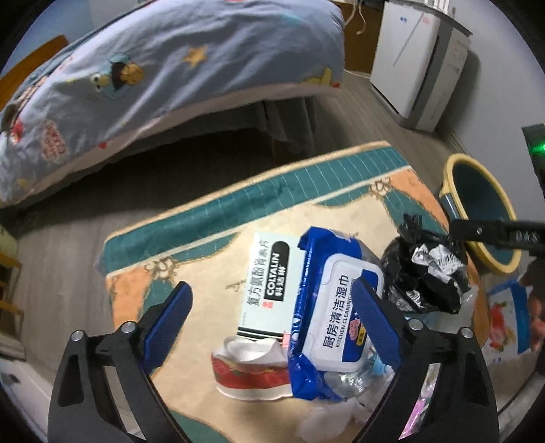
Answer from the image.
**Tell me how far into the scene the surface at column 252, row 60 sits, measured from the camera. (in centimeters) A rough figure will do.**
27 centimeters

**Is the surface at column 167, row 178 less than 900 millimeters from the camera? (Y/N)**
Y

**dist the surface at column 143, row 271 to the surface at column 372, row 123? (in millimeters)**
899 millimeters

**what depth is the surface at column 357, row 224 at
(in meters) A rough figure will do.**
0.25 meters

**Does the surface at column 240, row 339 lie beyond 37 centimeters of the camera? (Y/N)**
N

